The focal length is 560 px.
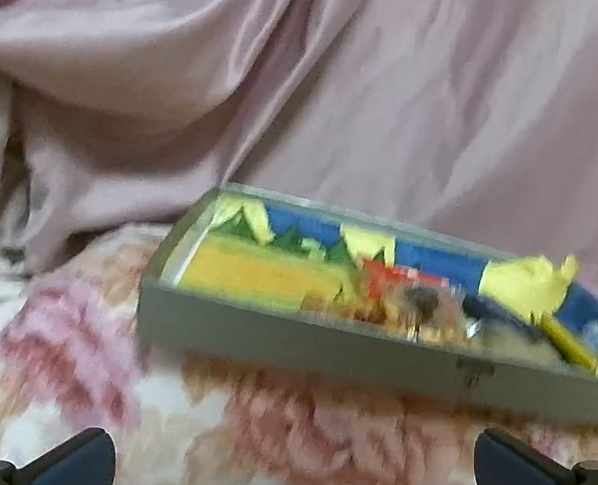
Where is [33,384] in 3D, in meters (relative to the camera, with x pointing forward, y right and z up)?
(0.288, -0.154, -0.079)

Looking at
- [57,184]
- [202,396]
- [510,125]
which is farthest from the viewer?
[510,125]

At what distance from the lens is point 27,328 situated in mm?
309

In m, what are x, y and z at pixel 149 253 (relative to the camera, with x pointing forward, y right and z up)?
(0.401, -0.110, -0.007)

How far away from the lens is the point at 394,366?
0.28 metres

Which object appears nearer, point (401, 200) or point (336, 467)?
point (336, 467)

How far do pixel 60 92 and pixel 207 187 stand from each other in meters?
0.19

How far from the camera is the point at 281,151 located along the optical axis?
60.9 centimetres

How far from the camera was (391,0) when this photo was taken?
600 mm

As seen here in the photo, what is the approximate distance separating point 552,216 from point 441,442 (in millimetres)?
426

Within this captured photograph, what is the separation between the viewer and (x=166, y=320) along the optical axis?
0.28m

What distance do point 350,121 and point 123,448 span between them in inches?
17.26

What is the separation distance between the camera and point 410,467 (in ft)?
1.04

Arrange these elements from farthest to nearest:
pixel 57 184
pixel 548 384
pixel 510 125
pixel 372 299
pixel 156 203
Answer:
pixel 510 125 → pixel 156 203 → pixel 57 184 → pixel 372 299 → pixel 548 384

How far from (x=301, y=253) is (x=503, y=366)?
23.5 cm

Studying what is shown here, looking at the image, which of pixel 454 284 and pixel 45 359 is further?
pixel 454 284

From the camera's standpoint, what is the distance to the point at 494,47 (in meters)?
0.58

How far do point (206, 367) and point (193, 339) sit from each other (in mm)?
45

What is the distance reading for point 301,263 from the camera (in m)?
0.46

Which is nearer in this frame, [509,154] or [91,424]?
[91,424]

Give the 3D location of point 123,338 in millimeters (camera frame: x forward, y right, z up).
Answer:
(323, -106, -57)

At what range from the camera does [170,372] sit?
321 millimetres

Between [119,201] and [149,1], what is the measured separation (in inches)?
6.88
